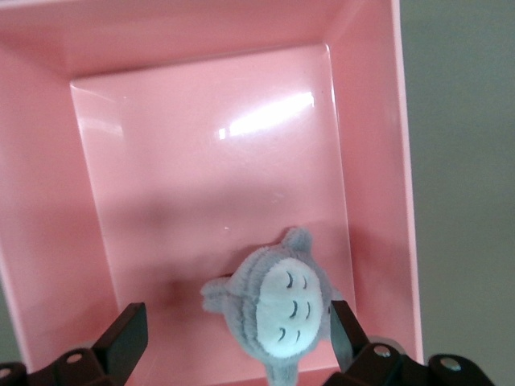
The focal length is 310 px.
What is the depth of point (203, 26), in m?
0.198
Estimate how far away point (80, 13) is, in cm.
16.7
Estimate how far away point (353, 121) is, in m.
0.231
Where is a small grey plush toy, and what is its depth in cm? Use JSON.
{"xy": [274, 301], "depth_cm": 21.9}
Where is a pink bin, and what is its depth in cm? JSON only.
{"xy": [178, 132], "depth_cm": 26.2}
